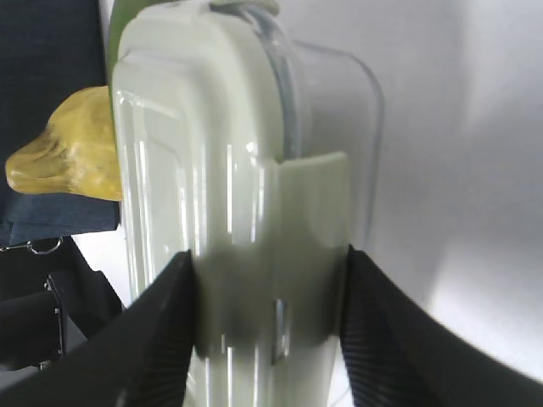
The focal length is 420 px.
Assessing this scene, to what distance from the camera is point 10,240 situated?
0.37 metres

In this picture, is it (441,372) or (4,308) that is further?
(4,308)

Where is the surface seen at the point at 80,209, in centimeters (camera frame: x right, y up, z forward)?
(-16.7, -1.9, 36.3)

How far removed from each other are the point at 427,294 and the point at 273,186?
76 mm

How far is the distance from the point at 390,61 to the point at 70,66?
0.912 feet

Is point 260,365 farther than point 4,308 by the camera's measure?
No

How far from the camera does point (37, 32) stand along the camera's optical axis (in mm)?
303

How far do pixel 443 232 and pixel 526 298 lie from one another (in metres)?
0.03

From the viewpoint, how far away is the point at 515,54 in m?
0.10

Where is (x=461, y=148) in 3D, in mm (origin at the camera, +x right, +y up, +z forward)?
(52, 11, 115)

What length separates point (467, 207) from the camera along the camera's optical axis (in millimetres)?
117

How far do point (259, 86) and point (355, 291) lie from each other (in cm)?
5.4

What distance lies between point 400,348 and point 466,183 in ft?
0.19

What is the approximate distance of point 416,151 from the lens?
0.415 ft

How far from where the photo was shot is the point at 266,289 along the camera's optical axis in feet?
0.31

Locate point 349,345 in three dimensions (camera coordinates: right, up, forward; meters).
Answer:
(0.019, -0.040, 0.106)

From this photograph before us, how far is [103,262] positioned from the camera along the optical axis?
0.47 m

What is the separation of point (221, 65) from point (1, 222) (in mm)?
337

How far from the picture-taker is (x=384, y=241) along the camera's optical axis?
142 mm

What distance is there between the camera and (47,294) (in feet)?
2.00

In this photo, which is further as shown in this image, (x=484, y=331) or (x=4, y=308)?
(x=4, y=308)

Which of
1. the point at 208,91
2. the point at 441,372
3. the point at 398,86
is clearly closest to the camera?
the point at 441,372

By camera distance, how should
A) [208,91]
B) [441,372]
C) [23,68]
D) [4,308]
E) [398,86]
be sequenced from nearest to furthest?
1. [441,372]
2. [208,91]
3. [398,86]
4. [23,68]
5. [4,308]
